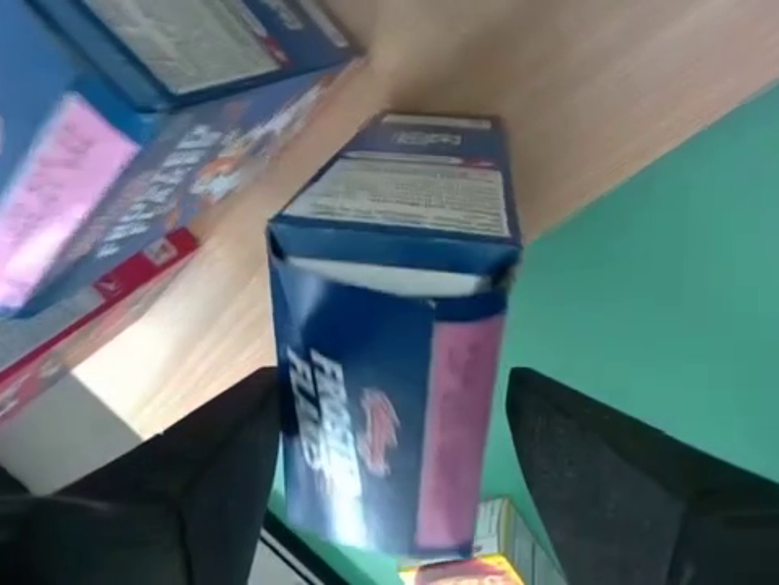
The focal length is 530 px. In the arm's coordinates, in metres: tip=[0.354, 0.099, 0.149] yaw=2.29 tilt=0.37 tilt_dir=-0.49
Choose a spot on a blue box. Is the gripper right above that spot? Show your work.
Blue box: pixel (49, 160)
Spot straight below the gripper: (397, 389)
Offset right in the picture ~ -0.054 m
Offset up in the picture ~ 0.048 m
Picture right, in the arm's axes = (cos(yaw), sin(yaw)) = (cos(2.29), sin(2.29)) = (-0.659, 0.752)
Picture up, in the arm's axes = (-sin(yaw), cos(yaw)) = (-0.752, -0.659)
Move = offset right * picture right + offset up * picture up = -0.054 * (-0.659, 0.752) + 0.048 * (-0.752, -0.659) = (-0.001, -0.072) m
Goal = tip + move = (0.354, 0.099) + (-0.001, -0.072) = (0.353, 0.027) m
Length of the move = sqrt((-0.001)**2 + (-0.072)**2) = 0.072 m
Lined up (within 0.02 m)? 0.072 >= 0.02, so no
